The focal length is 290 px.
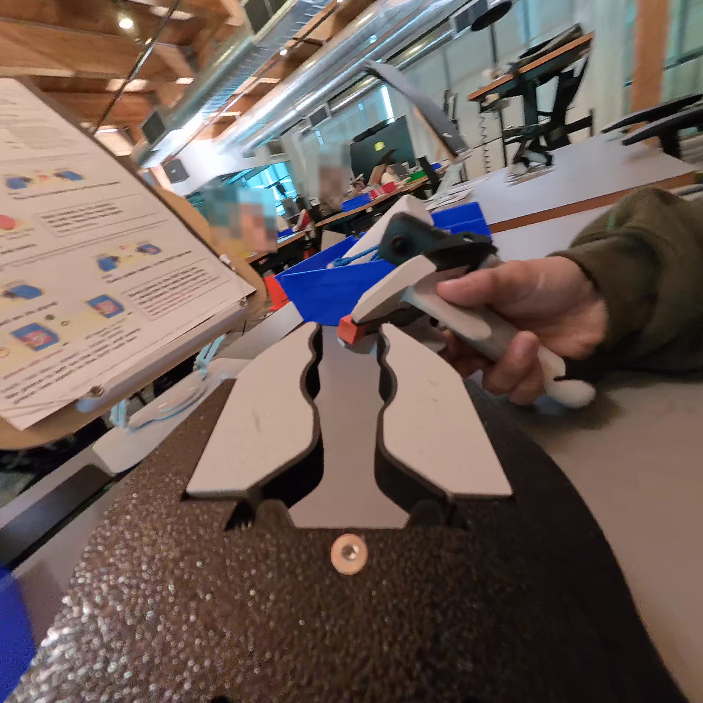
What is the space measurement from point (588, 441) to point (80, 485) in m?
0.51

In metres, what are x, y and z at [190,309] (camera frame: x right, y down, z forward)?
(-0.201, -0.053, 0.370)

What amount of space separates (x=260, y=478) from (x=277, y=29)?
182.07 inches

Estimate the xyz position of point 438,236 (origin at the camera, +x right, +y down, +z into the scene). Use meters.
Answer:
(0.072, -0.096, 0.247)

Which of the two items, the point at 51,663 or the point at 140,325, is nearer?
the point at 51,663

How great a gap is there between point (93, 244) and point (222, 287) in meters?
0.14

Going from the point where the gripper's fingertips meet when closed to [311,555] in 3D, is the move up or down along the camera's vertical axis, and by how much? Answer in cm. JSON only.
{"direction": "down", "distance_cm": 4.4}

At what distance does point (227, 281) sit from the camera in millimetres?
422

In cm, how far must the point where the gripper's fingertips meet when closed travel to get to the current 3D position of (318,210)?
398.9

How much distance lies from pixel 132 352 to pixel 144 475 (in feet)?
1.00

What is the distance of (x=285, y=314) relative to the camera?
0.68 meters

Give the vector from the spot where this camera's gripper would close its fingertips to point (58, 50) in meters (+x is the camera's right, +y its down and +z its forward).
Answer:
(-3.155, -3.227, 3.028)

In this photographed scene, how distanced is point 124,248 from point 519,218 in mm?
697

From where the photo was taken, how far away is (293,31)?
323.7 centimetres

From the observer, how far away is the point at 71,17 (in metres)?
3.12

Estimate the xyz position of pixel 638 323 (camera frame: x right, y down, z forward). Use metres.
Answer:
(0.172, -0.017, 0.177)

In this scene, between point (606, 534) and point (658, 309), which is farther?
point (658, 309)

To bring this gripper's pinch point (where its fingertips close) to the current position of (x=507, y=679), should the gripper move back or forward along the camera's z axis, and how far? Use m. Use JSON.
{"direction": "back", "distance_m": 0.106}

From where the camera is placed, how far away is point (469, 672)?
0.04 metres

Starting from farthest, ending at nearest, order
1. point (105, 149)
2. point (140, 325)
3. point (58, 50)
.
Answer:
point (58, 50) > point (105, 149) > point (140, 325)

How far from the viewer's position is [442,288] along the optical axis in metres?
0.16

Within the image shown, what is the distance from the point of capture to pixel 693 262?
0.17 meters

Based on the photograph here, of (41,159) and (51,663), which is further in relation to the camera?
(41,159)

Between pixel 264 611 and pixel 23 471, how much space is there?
2.37m

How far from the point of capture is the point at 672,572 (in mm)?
120

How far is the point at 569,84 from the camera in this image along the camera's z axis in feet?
7.22

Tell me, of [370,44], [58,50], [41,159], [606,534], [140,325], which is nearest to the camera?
[606,534]
